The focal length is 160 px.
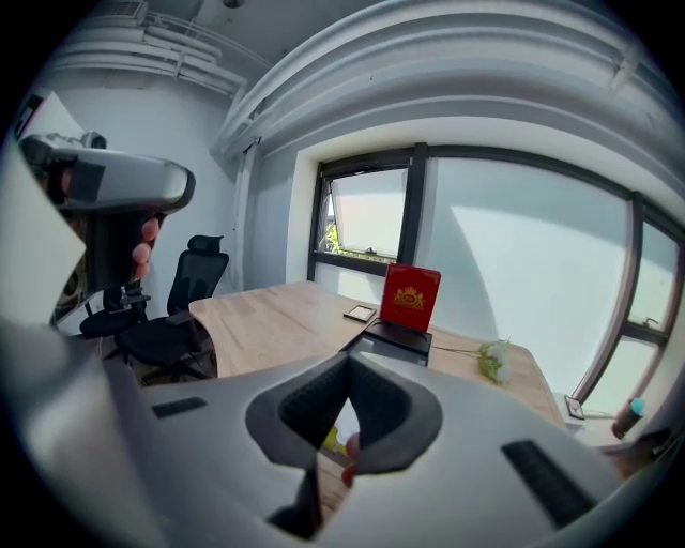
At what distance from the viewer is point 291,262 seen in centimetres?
138.7

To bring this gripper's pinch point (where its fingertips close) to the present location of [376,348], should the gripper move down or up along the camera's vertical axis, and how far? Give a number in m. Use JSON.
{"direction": "down", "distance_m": 0.154}

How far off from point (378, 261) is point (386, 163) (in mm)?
742

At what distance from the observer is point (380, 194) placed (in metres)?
1.269

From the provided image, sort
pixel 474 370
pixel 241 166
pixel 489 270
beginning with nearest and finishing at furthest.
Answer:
pixel 474 370, pixel 489 270, pixel 241 166

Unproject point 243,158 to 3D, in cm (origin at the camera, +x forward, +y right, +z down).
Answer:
(139.1, -114.5, -125.8)

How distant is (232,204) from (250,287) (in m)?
1.057

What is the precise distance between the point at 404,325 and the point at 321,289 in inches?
25.40

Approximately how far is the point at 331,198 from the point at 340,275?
0.777 m

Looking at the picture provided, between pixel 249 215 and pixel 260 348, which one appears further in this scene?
pixel 249 215

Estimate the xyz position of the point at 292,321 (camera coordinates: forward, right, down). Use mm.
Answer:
(609, -214, 198)

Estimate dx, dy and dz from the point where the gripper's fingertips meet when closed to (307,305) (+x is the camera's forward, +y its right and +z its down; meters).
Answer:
(0.666, -0.185, 0.113)

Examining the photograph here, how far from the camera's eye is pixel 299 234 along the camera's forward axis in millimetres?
1383

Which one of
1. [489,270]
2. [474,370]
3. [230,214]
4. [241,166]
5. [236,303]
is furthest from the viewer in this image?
[230,214]

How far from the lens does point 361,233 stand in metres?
1.471

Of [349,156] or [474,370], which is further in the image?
[349,156]

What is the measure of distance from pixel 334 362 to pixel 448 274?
1093 mm

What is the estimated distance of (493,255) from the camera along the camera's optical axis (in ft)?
2.526

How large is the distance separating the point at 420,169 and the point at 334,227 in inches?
38.03

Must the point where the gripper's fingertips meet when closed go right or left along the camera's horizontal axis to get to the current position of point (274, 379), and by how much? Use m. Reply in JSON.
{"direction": "left", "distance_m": 0.026}

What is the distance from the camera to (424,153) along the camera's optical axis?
2.826 feet

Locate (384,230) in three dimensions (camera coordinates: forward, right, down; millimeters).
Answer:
(1315, 322, -349)

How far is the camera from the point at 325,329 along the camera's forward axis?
58.8cm

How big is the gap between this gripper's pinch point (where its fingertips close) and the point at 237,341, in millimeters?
501

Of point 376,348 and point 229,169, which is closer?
point 376,348

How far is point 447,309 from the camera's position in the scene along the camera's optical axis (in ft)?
3.190

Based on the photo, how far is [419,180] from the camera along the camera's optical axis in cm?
91.5
